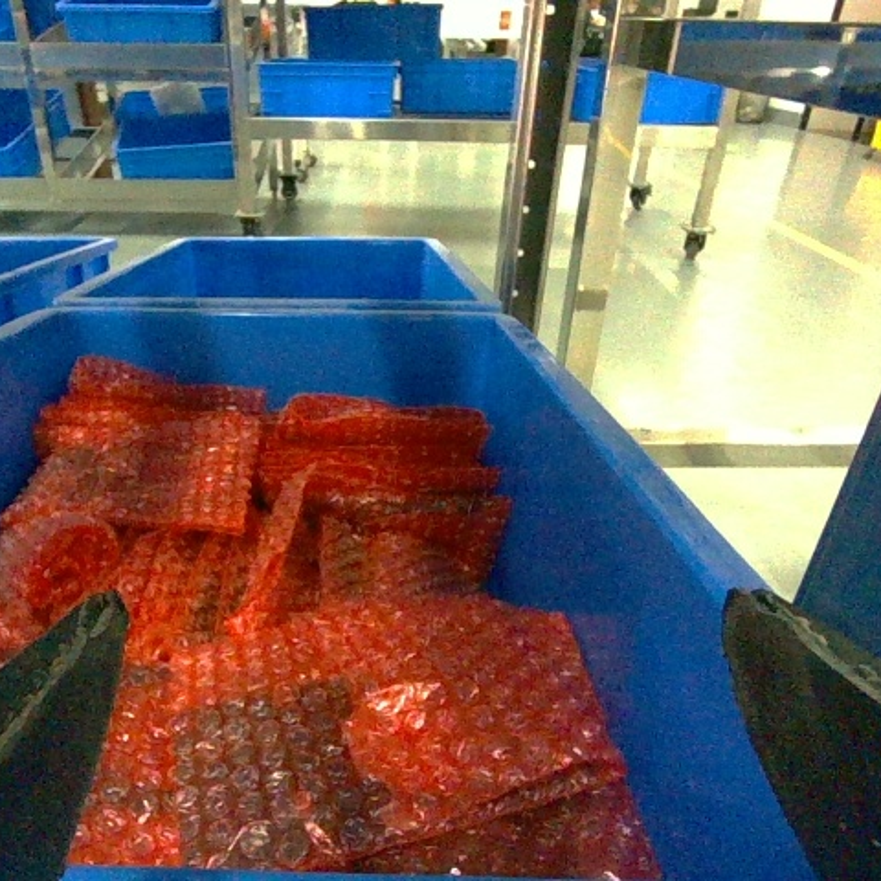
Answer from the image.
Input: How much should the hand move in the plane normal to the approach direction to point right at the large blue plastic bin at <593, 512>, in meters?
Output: right 0.085 and down 0.097
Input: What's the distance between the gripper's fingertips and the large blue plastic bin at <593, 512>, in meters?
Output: 0.213
